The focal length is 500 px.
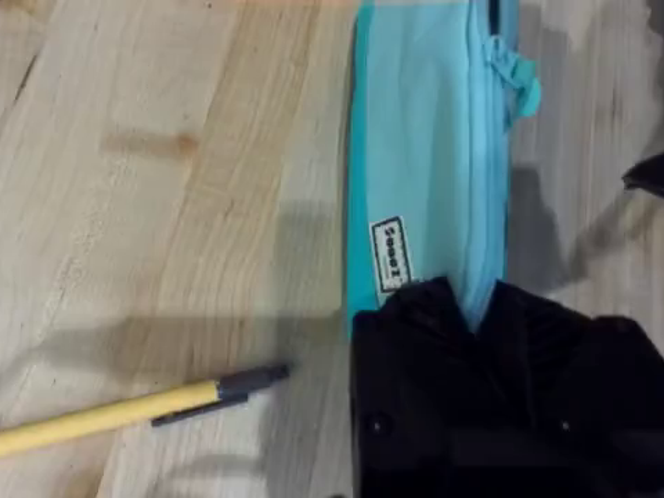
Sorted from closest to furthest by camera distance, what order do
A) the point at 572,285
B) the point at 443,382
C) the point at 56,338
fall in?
the point at 443,382
the point at 56,338
the point at 572,285

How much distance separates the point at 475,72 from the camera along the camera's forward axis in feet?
0.668

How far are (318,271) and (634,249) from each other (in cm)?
19.4

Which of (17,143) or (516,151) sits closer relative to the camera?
(17,143)

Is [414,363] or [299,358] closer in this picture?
[414,363]

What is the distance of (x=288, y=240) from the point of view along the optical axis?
263 millimetres

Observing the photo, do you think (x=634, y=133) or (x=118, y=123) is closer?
(x=118, y=123)

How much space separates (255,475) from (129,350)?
0.269ft

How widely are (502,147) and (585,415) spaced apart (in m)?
0.113

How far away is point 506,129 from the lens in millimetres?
203

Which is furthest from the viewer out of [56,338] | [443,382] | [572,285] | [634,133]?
[634,133]

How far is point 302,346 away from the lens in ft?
0.822

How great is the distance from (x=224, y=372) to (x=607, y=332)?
0.544 ft

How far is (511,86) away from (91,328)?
0.213m

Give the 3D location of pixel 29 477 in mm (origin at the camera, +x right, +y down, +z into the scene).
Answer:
(-129, 98, 217)

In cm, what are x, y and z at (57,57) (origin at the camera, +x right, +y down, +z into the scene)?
(-14.2, -9.9, 26.5)

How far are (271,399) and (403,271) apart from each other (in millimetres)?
89

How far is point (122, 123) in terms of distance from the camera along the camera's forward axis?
0.862 feet

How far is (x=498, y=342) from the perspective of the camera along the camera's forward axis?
0.543 ft

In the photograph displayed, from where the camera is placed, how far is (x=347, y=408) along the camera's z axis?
0.247m

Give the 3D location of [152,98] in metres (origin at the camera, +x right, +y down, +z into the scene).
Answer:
(-0.094, -0.079, 0.269)

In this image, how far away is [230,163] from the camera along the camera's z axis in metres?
0.268

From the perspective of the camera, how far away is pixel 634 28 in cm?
34.6
